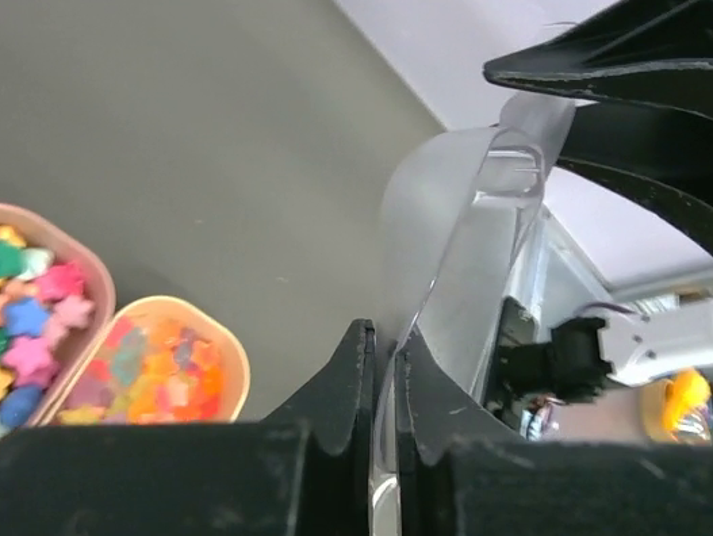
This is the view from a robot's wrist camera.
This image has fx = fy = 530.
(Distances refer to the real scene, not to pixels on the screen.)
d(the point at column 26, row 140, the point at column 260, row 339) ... 21.6 cm.
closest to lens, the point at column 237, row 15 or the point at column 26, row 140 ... The point at column 26, row 140.
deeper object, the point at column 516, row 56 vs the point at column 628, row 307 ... The point at column 628, row 307.
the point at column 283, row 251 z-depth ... 47.7 cm.
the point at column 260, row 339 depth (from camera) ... 43.8 cm.
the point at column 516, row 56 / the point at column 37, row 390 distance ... 30.8 cm.
